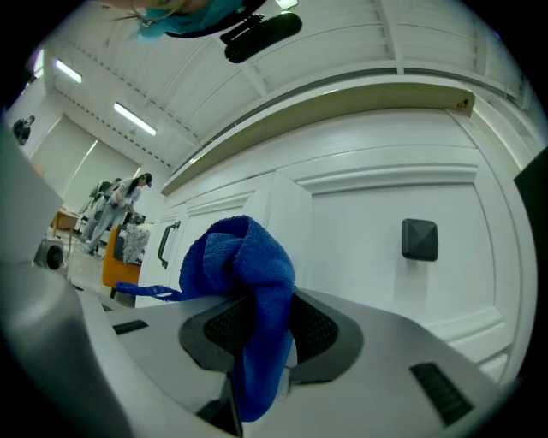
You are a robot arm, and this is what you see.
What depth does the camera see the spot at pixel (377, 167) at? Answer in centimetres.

10.5 cm.

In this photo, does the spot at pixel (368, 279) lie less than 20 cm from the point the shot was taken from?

Yep.

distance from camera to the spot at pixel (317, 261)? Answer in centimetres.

11.2 cm.

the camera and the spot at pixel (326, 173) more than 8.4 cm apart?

Yep.

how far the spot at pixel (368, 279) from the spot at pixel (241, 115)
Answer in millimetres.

2707 mm.

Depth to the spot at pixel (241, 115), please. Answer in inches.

72.7 in.

